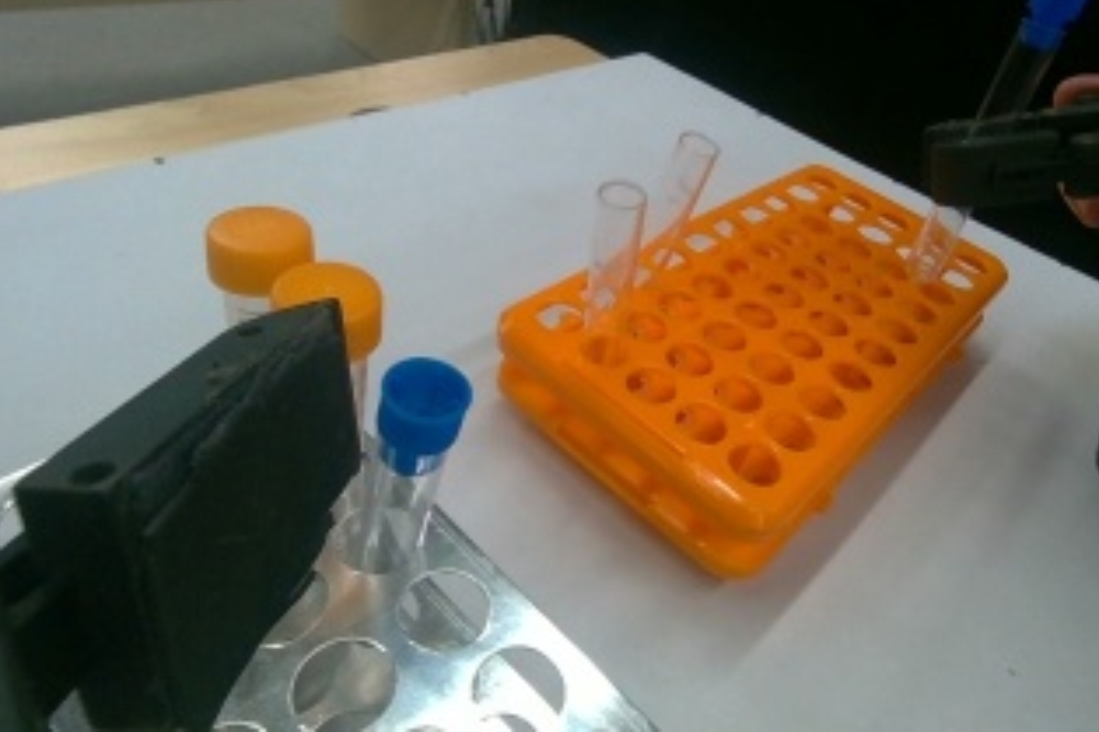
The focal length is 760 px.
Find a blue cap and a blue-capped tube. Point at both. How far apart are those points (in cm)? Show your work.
Blue cap: at (421, 390), depth ≈ 14.4 cm
Blue-capped tube: at (1058, 1), depth ≈ 24.1 cm
Gap in the image plane ≈ 20.8 cm
Depth gap = 24.1 - 14.4 = 9.7 cm
Straight-line distance = √(gap in the image plane² + depth gap²) = √(20.8² + 9.7²) = 23.0 cm
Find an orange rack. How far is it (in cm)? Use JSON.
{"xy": [722, 404], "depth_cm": 27.6}
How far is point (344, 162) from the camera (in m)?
0.427
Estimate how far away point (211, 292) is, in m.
0.323
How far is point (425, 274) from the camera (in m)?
0.361
